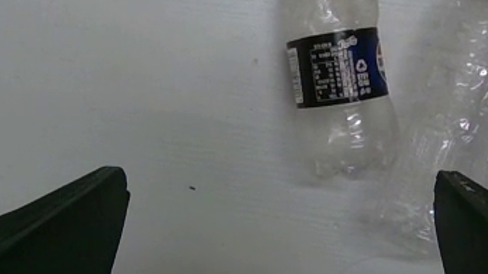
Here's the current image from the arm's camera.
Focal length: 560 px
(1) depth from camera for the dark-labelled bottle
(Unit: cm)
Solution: The camera is 31 cm from the dark-labelled bottle.
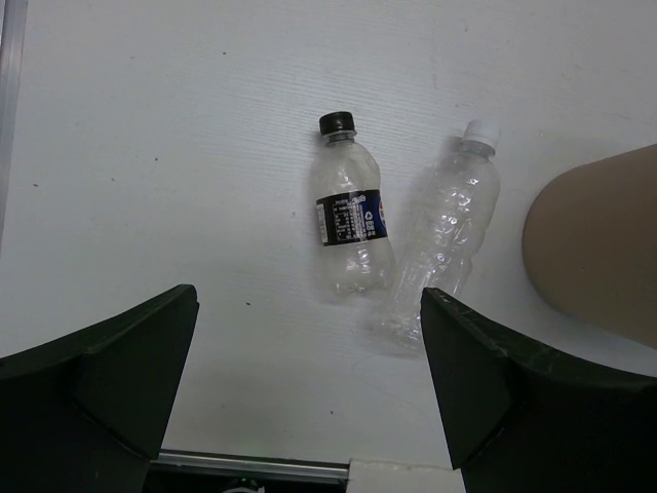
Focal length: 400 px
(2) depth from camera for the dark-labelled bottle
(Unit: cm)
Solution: The camera is 33 cm from the dark-labelled bottle.
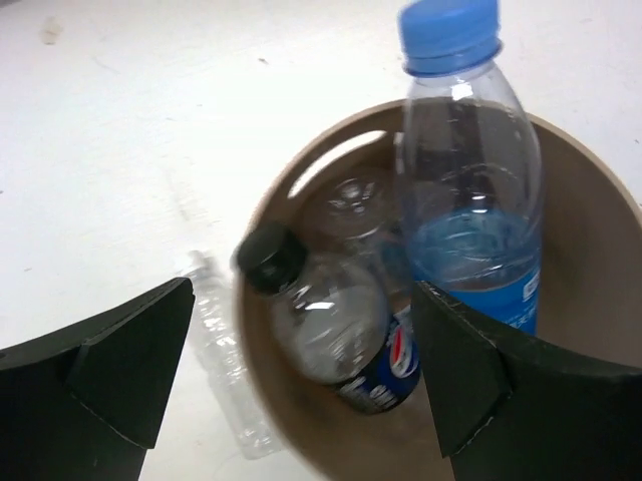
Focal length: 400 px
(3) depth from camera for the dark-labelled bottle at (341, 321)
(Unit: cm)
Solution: The camera is 18 cm from the dark-labelled bottle at (341, 321).
